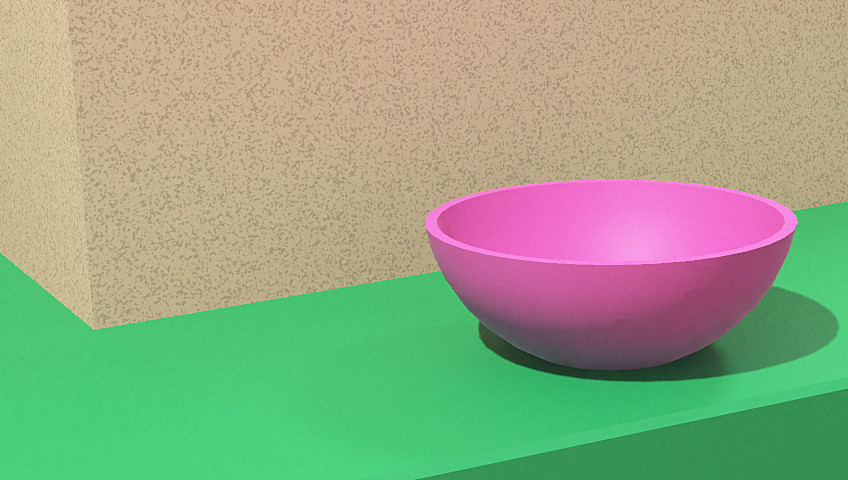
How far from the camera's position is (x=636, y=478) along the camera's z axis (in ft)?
1.167

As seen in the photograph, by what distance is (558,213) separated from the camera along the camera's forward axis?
0.441 m

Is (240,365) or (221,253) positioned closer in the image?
(240,365)

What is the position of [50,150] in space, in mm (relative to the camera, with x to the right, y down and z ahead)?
(-105, -25, 449)

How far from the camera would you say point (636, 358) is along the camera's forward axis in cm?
37.9

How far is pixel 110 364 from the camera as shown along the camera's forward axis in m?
0.405

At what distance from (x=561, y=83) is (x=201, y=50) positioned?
118mm

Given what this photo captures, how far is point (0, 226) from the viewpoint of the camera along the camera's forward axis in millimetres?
517

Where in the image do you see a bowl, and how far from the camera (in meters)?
(607, 294), 0.360 meters

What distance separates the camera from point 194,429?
35.8 centimetres

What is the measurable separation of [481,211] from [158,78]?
94 mm

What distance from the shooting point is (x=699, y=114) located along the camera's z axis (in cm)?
52.0

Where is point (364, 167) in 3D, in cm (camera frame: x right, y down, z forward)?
(-1.7, -2.1, 46.5)

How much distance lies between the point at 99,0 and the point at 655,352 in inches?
6.71

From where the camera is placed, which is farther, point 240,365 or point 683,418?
point 240,365

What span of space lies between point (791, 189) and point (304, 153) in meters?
0.183

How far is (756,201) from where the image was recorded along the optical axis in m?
0.415

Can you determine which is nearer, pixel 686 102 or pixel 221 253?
pixel 221 253
